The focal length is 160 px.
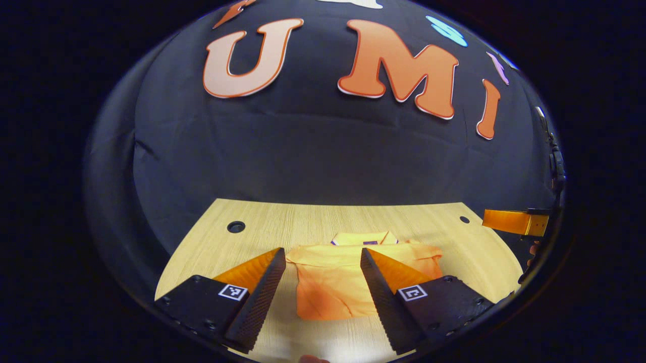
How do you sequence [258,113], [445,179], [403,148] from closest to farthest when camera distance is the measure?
[258,113]
[403,148]
[445,179]

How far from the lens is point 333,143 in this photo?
423 millimetres

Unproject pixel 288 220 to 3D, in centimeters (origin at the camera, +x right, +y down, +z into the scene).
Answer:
(-9.8, 12.0, 45.0)

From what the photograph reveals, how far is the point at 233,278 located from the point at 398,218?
0.514 meters

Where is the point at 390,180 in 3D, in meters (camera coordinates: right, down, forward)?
(0.219, -0.015, 0.491)

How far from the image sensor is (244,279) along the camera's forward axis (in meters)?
0.083

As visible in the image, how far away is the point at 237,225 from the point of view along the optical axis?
15.92 inches

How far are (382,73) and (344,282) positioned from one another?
0.558 m

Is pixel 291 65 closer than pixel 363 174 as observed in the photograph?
Yes

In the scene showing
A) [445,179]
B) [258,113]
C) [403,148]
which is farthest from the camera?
[445,179]

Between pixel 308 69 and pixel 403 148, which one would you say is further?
pixel 403 148

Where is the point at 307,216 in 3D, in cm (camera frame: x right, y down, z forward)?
(-4.5, 11.0, 47.5)

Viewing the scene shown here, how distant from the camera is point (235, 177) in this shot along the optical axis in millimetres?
470

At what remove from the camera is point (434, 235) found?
39.8cm

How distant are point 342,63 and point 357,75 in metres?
0.054

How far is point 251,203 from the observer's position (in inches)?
19.97

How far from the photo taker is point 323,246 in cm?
35.5

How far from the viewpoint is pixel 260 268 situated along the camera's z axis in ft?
0.333

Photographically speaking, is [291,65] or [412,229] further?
[412,229]

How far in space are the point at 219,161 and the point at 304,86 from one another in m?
0.358

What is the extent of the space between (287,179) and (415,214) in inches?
18.21

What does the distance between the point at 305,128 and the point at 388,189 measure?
340 mm

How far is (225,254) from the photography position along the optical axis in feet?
0.994
